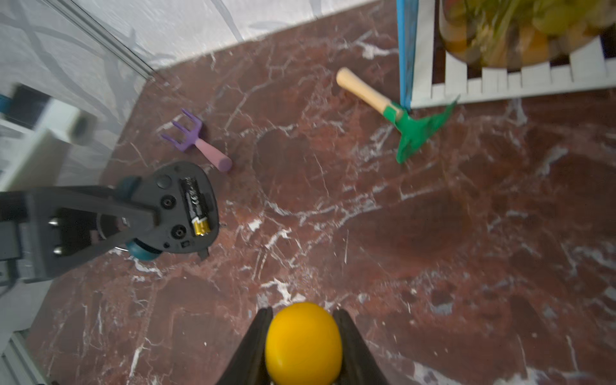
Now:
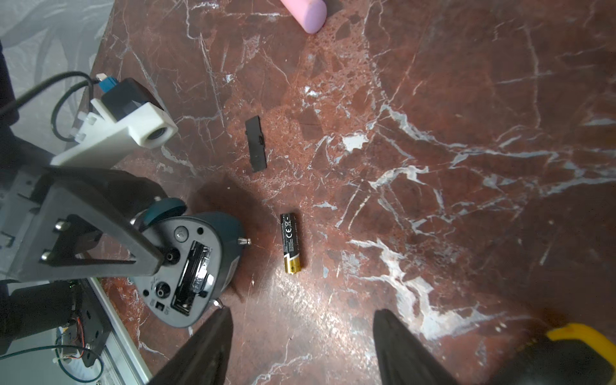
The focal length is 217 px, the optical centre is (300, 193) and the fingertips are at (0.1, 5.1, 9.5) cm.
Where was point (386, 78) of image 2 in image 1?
[264, 187]
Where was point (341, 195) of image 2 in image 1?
[252, 258]
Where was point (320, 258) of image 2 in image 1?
[245, 305]
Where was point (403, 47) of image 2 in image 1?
[269, 170]
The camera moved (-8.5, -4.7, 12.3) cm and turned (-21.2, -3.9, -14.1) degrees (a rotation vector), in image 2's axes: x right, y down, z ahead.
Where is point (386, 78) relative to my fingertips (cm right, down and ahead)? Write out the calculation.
Same point in image 1: (264, 187)
Lens distortion: small
With the camera's turn undone = (264, 187) rotated by (21.2, 3.9, 14.1) degrees = (290, 95)
Disparity in x = 290 − 386 = -96 px
Pixels from centre = 290 − 300 = -10 px
Depth = (focal length × move right − pixels from centre × move ahead) ÷ disparity = (217 × (-8.5) − (-10) × 12.3) ÷ (-96) = (-1844.5 − (-123)) ÷ (-96) = -1721.5 ÷ (-96) = 17.9 cm
Right of the camera ≈ 7.1 cm
Down from the camera ≈ -8.9 cm
From the fingertips = (right, down, depth) − fingertips = (7.1, -8.9, 17.9) − (0.1, 5.1, 9.5) = (7.0, -14.0, 8.4) cm
If I closed now, would that point be between the fingertips? no
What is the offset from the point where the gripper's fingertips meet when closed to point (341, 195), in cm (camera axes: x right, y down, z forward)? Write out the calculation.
Same point in image 1: (252, 258)
Lens distortion: small
With the camera's turn undone = (252, 258) rotated by (21.2, 3.9, 14.1) degrees = (264, 165)
Disparity in x = 264 − 341 = -77 px
Pixels from centre = 264 − 300 = -36 px
Depth = (focal length × move right − pixels from centre × move ahead) ÷ disparity = (217 × (-8.5) − (-36) × 12.3) ÷ (-77) = (-1844.5 − (-442.8)) ÷ (-77) = -1401.7 ÷ (-77) = 18.2 cm
Right of the camera = (x − centre x) × depth ÷ focal length = (341 − 300) × 18.2 ÷ 217 = 3.4 cm
Down from the camera = (y − centre y) × depth ÷ focal length = (195 − 193) × 18.2 ÷ 217 = 0.2 cm
From the fingertips = (right, down, depth) − fingertips = (3.4, 0.2, 18.2) − (0.1, 5.1, 9.5) = (3.3, -4.9, 8.7) cm
If I closed now, would that point be between the fingertips? no
